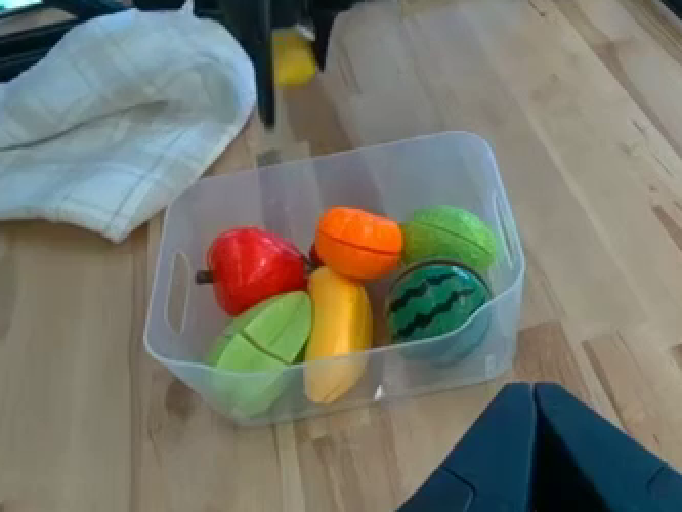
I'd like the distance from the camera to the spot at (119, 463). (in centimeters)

40.2 cm from the camera.

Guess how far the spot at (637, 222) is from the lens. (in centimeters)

43.2 cm or so.

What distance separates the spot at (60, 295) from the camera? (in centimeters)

It's roughly 51.1 cm from the lens.

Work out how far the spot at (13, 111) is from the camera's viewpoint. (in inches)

The depth is 25.4 in.

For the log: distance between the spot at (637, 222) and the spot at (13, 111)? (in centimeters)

Estimated: 53.4 cm.

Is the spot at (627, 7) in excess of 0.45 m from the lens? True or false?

true

